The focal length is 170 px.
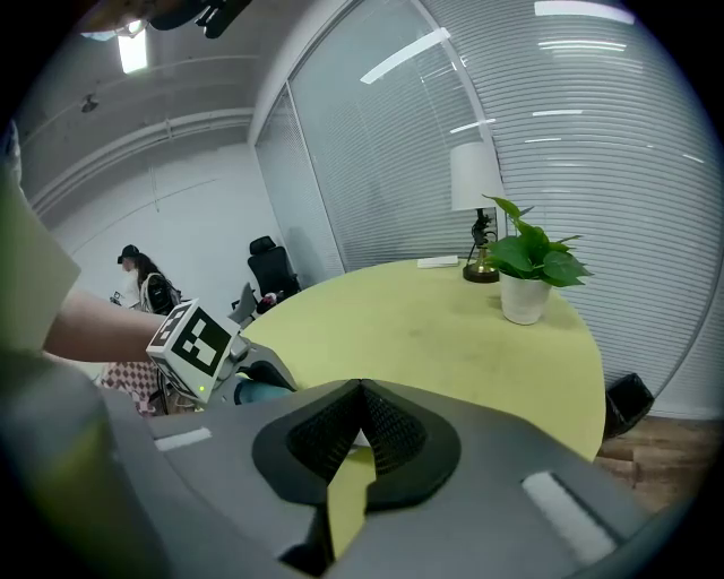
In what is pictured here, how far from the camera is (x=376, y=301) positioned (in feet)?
1.669

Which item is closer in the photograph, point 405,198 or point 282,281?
point 405,198

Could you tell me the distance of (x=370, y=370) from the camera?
27.2 cm

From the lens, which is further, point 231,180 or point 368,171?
point 231,180

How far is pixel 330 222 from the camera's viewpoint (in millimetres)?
1234

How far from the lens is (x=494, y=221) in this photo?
21.13 inches

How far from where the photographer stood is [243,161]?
5.413 ft

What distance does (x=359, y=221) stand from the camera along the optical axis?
1.037 metres

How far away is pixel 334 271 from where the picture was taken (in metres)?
1.514

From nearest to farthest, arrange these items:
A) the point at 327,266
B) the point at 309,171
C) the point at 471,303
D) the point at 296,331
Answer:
the point at 471,303 → the point at 296,331 → the point at 309,171 → the point at 327,266

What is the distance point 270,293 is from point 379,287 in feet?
5.788

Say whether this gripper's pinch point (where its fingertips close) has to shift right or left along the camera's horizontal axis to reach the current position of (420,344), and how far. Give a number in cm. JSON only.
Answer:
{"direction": "right", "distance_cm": 11.3}

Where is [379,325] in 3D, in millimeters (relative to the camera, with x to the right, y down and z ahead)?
(39, 80, 389)

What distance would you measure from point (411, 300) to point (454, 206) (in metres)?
0.293

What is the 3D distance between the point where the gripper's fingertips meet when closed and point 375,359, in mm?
201

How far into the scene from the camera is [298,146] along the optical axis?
3.573ft

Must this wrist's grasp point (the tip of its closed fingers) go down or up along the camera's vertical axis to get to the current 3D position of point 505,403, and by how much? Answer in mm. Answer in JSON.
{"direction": "down", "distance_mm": 85}

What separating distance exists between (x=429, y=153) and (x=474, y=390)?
0.829 meters

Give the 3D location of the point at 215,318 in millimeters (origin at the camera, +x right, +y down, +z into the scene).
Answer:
(-155, 29, 146)

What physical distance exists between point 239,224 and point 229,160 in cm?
91.4

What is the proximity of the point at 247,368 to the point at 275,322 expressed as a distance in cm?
41.0

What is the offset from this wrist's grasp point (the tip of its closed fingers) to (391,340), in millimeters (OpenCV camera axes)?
(65, 46, 220)

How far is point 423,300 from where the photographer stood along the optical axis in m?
0.438

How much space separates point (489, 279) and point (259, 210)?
8.081 ft

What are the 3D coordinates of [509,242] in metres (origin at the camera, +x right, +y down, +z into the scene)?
(0.231, -0.076, 0.215)

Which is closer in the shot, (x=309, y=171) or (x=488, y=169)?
(x=488, y=169)

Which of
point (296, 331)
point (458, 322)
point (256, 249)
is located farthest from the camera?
point (256, 249)
